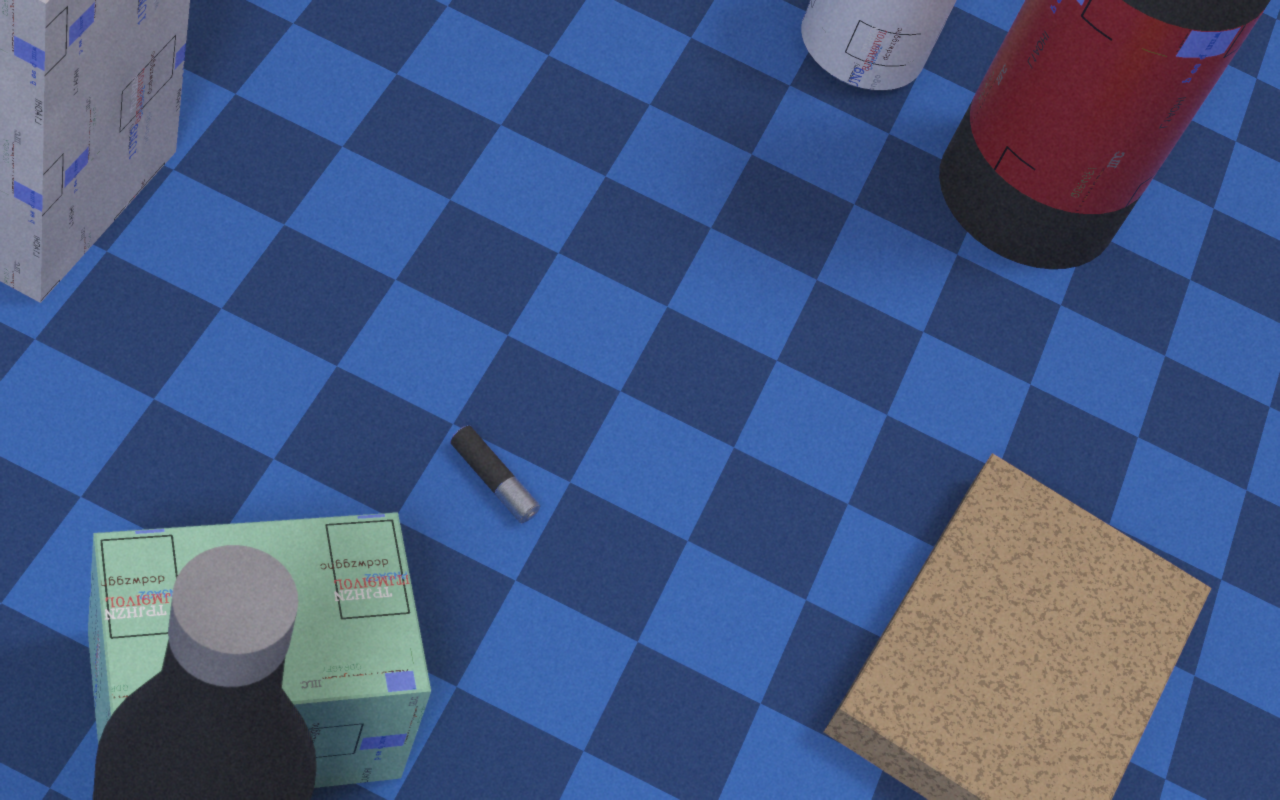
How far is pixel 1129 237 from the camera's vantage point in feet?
3.229

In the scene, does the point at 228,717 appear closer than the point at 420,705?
Yes

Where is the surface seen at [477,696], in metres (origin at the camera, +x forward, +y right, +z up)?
(0.766, -0.059, -0.108)

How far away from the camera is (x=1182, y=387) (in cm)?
93.8

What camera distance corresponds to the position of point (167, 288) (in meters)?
0.837

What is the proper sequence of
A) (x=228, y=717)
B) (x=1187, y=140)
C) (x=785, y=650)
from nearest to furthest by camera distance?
(x=228, y=717) < (x=785, y=650) < (x=1187, y=140)

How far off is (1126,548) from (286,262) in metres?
0.361

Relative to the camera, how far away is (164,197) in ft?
2.829

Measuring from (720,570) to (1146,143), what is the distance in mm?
264

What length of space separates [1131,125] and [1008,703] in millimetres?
255

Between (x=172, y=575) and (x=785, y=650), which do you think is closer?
(x=172, y=575)

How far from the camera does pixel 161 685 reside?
533 mm

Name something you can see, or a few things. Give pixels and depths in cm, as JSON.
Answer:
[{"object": "battery", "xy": [495, 474], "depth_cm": 81.1}]

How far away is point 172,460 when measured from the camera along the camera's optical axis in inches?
31.19

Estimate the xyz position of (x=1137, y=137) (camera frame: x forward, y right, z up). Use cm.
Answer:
(88.8, 21.1, 11.1)

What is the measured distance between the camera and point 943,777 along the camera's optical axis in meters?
0.771

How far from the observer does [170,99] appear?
84.0 cm

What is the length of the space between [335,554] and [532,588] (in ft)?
0.368
